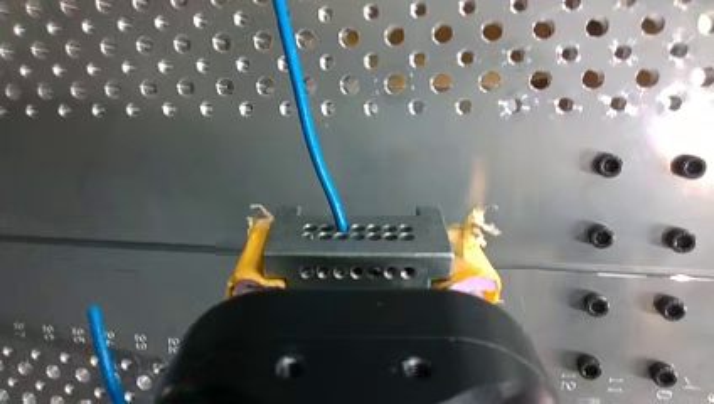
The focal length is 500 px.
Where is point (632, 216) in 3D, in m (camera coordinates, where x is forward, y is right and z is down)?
(0.210, 0.115, 0.003)

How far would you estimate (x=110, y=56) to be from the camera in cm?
24.7

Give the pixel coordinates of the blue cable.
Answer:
(307, 118)

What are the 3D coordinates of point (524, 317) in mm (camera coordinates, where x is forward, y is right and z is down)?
(228, 76, 49)

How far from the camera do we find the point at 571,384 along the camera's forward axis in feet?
0.753

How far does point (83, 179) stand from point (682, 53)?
28.1cm

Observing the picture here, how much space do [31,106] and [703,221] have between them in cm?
32.1

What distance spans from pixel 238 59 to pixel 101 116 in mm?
80

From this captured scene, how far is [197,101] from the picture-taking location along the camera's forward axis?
0.242m

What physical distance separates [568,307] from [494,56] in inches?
4.46

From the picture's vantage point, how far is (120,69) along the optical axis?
0.247 m

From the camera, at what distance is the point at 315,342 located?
77 millimetres

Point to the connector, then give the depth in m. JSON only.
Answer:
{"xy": [354, 244], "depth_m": 0.118}

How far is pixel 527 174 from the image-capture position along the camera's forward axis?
21.6 centimetres

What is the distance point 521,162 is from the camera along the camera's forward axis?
21.5cm

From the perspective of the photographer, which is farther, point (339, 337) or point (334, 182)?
point (334, 182)

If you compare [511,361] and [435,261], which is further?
[435,261]

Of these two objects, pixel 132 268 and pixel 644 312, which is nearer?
pixel 644 312

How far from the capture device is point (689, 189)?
20.3 centimetres
